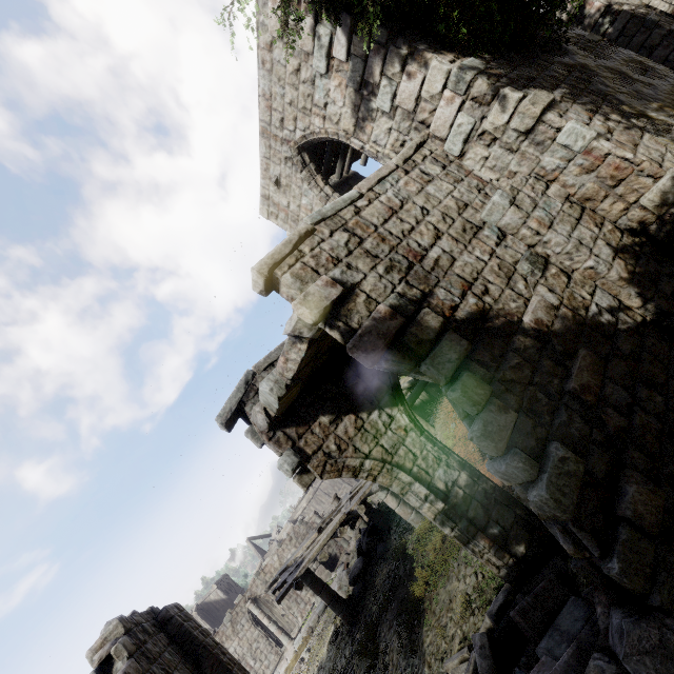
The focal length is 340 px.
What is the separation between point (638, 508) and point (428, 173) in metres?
5.76

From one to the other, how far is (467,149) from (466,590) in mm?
9584

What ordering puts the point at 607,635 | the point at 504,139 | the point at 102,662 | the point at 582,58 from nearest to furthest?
the point at 607,635 < the point at 504,139 < the point at 102,662 < the point at 582,58

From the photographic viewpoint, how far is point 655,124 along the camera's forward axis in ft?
19.7

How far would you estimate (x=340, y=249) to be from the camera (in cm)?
486

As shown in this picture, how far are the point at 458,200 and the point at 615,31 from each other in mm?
11921

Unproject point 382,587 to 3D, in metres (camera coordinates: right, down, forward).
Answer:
(1.69, 9.23, 12.44)

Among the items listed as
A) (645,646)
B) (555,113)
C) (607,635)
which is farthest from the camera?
(555,113)

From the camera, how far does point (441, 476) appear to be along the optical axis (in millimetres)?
6629

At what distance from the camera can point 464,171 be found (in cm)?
655

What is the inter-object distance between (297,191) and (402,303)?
23.0ft

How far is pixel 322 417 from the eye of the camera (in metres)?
6.76

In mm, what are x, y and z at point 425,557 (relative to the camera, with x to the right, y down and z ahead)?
(2754, 6828, 10430)

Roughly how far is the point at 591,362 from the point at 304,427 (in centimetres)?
479

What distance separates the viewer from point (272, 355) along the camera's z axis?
288 inches

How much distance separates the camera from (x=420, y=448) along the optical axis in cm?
685

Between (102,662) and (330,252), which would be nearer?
(330,252)

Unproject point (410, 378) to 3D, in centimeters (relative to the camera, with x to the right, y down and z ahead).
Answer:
(544, 309, 2503)

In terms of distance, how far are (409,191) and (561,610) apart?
6937 millimetres

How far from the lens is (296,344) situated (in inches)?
203

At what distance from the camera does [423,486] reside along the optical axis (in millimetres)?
6477

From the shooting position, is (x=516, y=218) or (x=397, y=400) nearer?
(x=516, y=218)

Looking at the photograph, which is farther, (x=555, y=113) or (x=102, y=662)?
(x=102, y=662)
